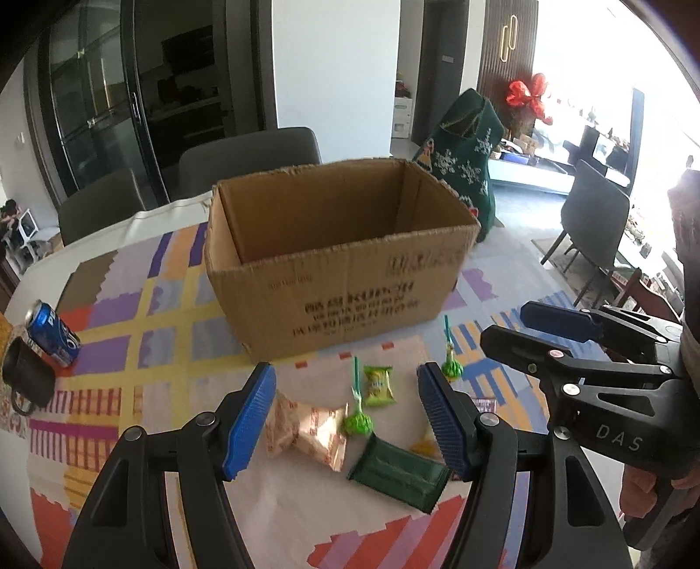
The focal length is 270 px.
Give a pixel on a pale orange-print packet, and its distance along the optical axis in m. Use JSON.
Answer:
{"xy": [306, 431], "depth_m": 0.202}

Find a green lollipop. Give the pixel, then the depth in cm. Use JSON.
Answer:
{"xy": [359, 423], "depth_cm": 22.1}

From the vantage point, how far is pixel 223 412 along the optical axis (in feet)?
0.266

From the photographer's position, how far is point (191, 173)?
53.3 cm

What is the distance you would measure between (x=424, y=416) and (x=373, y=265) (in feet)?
0.527

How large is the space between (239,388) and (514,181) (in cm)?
270.8

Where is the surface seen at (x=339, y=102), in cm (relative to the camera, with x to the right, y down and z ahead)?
(-3.5, -95.0, 105.8)

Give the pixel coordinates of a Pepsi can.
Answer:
[53,333]

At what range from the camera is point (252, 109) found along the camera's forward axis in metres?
1.092

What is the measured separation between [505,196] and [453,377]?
2564mm

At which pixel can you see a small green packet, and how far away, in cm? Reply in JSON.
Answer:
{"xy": [379, 385], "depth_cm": 25.5}

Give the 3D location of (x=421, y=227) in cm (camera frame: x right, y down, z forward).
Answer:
(9.1, -8.5, 31.1)

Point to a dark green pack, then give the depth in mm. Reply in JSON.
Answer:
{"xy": [400, 475], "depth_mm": 199}

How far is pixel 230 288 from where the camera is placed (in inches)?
7.02

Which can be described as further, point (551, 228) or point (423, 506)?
point (551, 228)

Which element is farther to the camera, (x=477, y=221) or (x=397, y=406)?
(x=397, y=406)

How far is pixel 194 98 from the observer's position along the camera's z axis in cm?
211.3

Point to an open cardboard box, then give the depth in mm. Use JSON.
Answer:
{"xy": [333, 280], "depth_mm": 206}

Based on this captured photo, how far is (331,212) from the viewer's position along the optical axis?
1.055ft

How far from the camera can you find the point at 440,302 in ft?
0.958

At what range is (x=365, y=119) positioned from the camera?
115.9 centimetres

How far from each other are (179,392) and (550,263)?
2107 mm

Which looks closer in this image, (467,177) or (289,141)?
(467,177)
